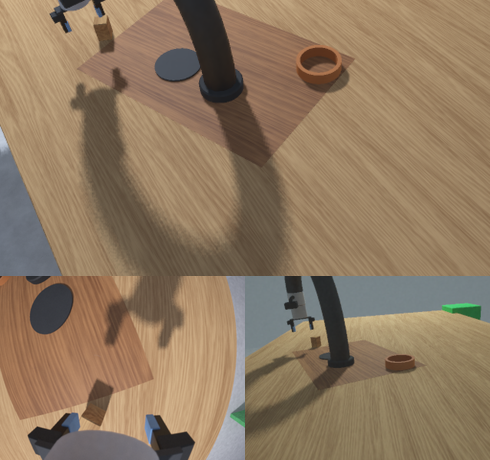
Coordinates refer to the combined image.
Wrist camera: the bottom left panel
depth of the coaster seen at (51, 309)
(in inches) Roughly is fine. about 7 inches
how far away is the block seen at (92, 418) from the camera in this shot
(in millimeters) about 153 millimeters
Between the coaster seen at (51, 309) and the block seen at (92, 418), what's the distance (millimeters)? about 196 millimeters
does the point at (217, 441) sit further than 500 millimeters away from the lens yes
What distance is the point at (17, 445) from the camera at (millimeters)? about 230 millimeters
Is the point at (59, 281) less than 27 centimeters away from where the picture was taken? yes
